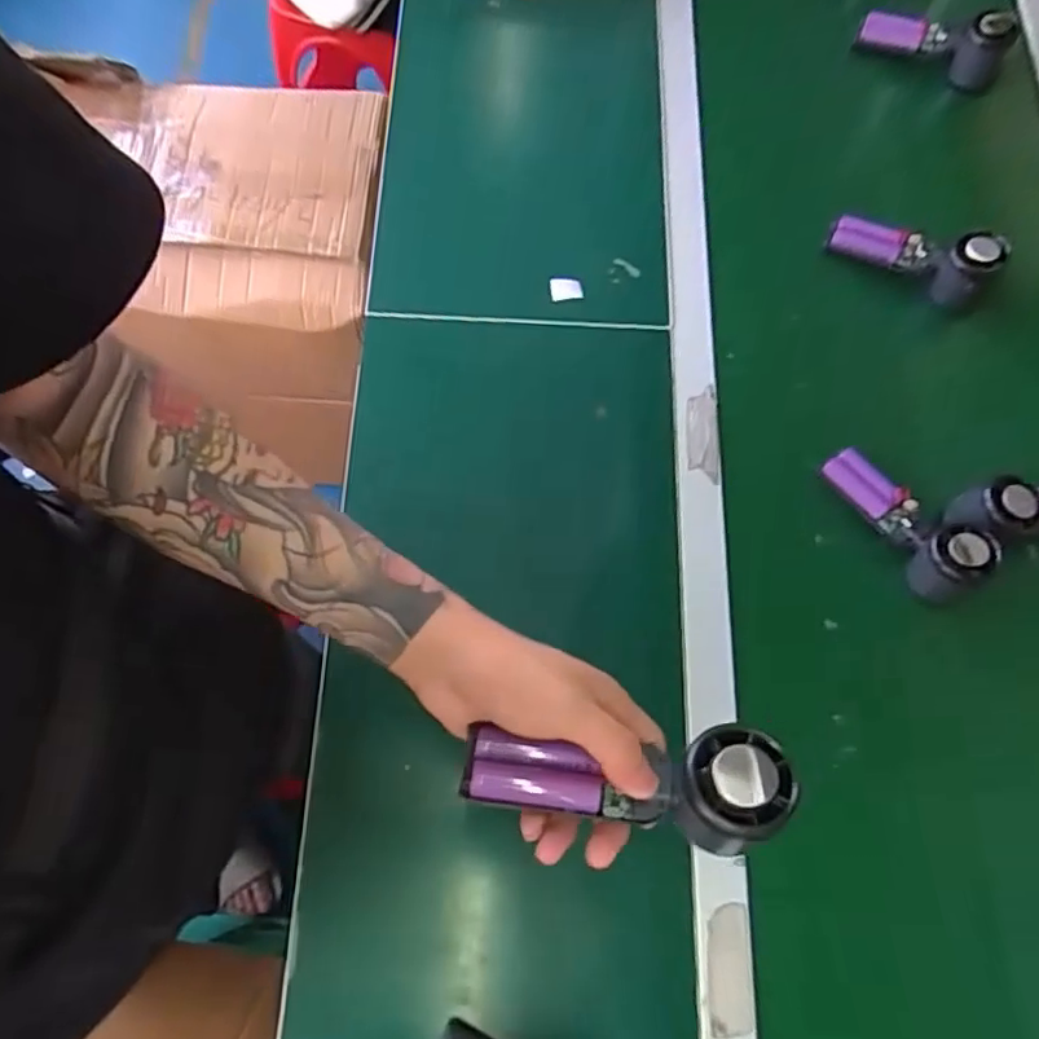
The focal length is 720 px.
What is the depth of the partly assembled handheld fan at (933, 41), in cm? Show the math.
Opposite edges: (852, 43), (1015, 42)
Actual size ≈ 18.5 cm
Size in the image = √((1015 - 852)² + (43 - 42)²) = 163 px
Depth = focal length · actual size / size in the image = 720 · 18.5 / 163 = 81.7 cm
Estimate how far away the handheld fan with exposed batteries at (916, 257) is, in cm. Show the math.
Opposite edges: (824, 243), (1006, 265)
Actual size ≈ 18.0 cm
Size in the image = √((1006 - 824)² + (265 - 243)²) = 183 px
Depth = focal length · actual size / size in the image = 720 · 18.0 / 183 = 70.8 cm
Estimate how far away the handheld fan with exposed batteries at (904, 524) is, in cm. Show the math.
Opposite edges: (820, 468), (991, 575)
Actual size ≈ 17.2 cm
Size in the image = √((991 - 820)² + (575 - 468)²) = 202 px
Depth = focal length · actual size / size in the image = 720 · 17.2 / 202 = 61.3 cm
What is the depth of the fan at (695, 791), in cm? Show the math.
Opposite edges: (470, 734), (795, 804)
Actual size ≈ 17.0 cm
Size in the image = √((795 - 470)² + (804 - 734)²) = 332 px
Depth = focal length · actual size / size in the image = 720 · 17.0 / 332 = 36.9 cm
